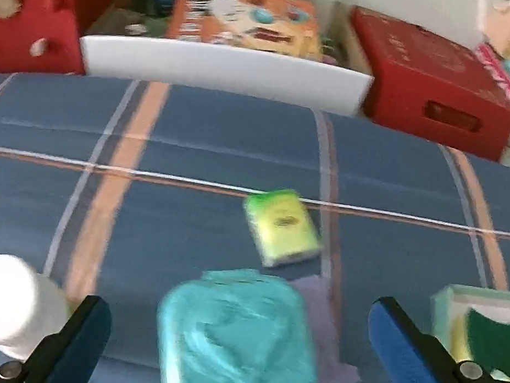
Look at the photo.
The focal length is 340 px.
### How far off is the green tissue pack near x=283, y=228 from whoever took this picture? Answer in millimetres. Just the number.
282

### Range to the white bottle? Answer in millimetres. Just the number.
143

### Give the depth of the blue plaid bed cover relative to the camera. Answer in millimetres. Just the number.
352

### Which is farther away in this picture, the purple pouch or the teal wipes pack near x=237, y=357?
purple pouch

